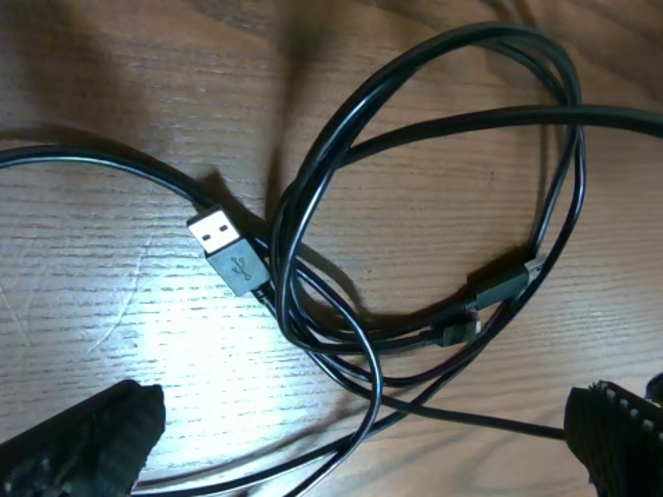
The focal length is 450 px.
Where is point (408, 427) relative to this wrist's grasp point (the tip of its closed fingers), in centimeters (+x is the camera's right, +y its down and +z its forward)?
(3.3, 5.9, 13.6)

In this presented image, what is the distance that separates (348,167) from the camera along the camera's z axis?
0.164m

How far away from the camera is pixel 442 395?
0.230 metres

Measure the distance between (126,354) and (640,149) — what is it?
0.245 m

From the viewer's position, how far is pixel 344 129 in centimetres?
11.9

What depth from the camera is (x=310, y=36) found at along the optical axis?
5.62 inches

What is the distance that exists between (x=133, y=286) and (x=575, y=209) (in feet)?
0.612

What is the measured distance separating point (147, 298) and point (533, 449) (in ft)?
0.839

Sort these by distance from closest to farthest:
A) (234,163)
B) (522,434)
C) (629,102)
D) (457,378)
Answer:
(234,163), (629,102), (457,378), (522,434)

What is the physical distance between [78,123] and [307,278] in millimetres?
86

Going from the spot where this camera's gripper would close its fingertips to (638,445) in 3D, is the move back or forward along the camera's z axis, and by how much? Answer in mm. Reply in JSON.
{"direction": "back", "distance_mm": 22}

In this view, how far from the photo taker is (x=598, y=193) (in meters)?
0.211

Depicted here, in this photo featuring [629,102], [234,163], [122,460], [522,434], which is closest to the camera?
[122,460]

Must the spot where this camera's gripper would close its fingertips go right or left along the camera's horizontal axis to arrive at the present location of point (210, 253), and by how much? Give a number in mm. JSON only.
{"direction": "left", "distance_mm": 46}

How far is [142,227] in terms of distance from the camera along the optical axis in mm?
150

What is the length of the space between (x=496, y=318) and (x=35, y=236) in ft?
0.620

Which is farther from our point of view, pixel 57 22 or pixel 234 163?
pixel 234 163

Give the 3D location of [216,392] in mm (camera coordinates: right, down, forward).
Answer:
(-46, 58, 184)

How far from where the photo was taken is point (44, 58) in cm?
12.5

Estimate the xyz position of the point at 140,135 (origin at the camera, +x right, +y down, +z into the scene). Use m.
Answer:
(-0.057, -0.034, 0.139)

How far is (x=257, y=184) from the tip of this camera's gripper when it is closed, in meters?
0.089

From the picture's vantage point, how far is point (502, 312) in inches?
8.45

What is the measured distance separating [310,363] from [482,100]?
5.08 inches

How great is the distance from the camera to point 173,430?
0.604 feet

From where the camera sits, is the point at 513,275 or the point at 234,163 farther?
the point at 513,275

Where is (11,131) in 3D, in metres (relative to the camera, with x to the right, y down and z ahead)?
(-0.087, -0.032, 0.129)

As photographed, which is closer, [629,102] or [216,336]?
[216,336]
